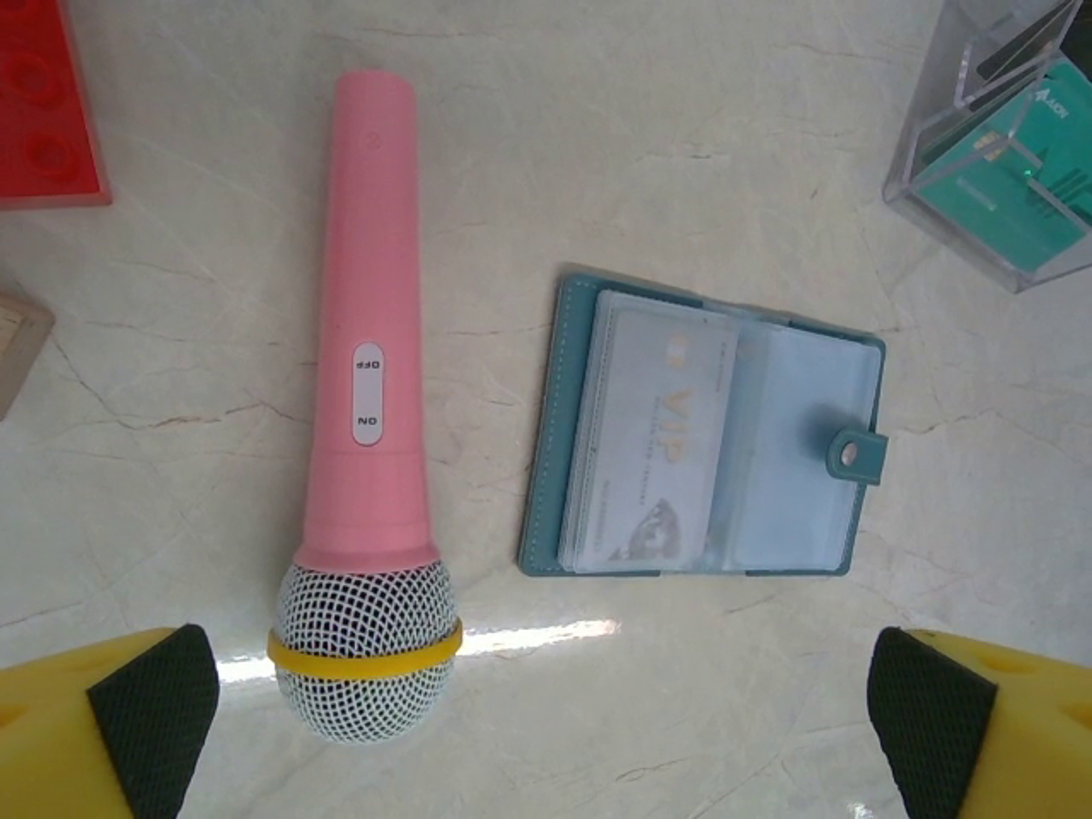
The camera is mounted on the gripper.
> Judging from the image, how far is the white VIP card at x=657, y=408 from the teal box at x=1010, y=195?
18.3 cm.
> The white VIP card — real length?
9.6 cm.
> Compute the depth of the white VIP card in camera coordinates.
23.8 cm.
